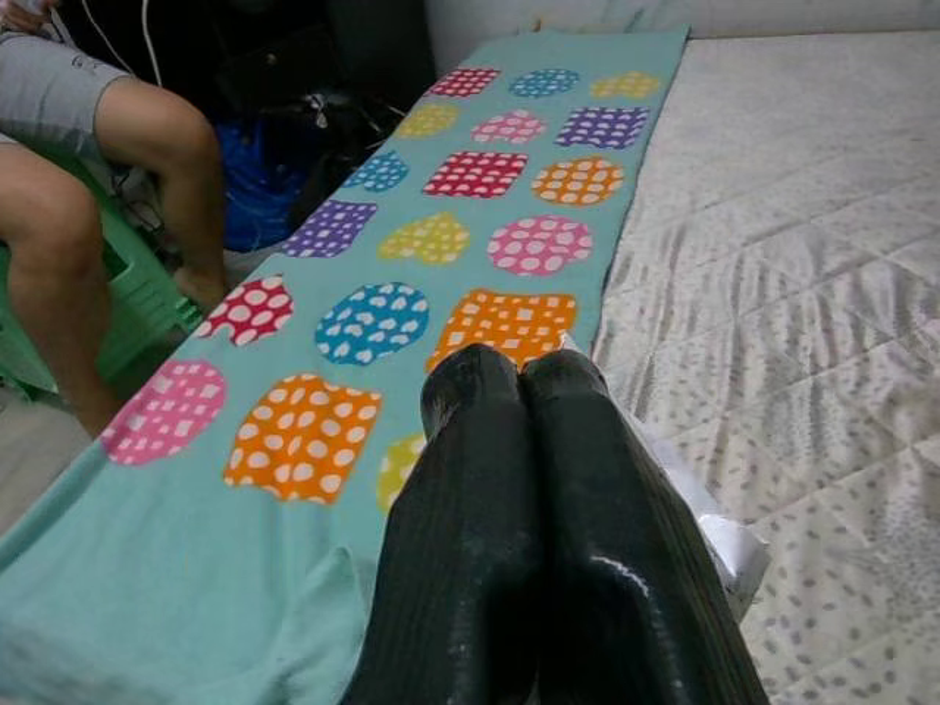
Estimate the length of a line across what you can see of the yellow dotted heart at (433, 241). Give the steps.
Physical span ≈ 11.2 cm
Edges: (387, 258), (466, 230)
Span in the image = sqrt((466 - 387)^2 + (258 - 230)^2) = 84 px
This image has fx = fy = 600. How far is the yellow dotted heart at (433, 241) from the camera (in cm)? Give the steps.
Distance = focal length * physical span / span in the image = 600 * 11.2 / 84 = 80.0 cm
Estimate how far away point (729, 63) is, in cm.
107.8
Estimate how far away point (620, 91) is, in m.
1.041
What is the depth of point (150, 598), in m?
0.480
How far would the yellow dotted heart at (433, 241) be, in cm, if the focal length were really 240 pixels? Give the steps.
Distance = focal length * physical span / span in the image = 240 * 11.2 / 84 = 32.0 cm
